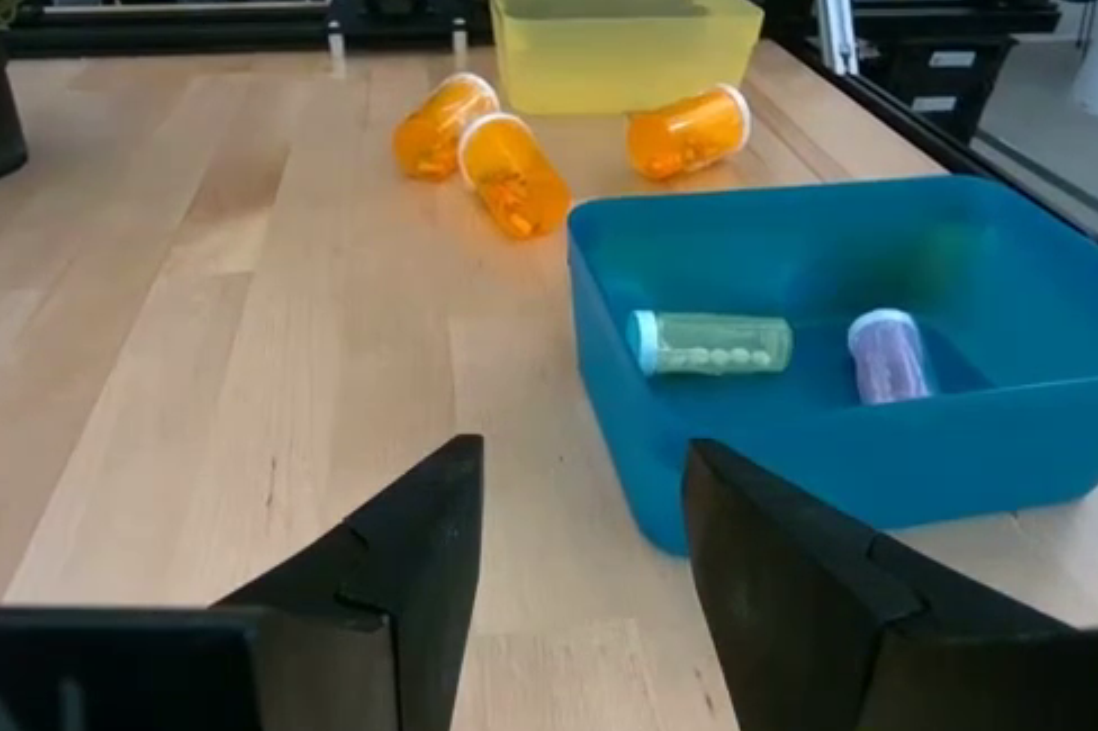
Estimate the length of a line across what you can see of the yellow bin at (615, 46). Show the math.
Actual span ≈ 18.1 cm
Opposite edges: (498, 46), (752, 46)
Span in the image = 752 − 498 = 254 px
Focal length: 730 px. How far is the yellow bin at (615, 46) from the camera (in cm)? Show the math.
Depth = focal length × actual span ÷ span in the image = 730 × 18.1 ÷ 254 = 52.0 cm
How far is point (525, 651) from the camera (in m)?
0.21
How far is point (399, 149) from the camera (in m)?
0.44
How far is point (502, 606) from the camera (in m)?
0.22
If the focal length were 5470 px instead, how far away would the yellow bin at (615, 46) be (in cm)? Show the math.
Depth = focal length × actual span ÷ span in the image = 5470 × 18.1 ÷ 254 = 389.8 cm
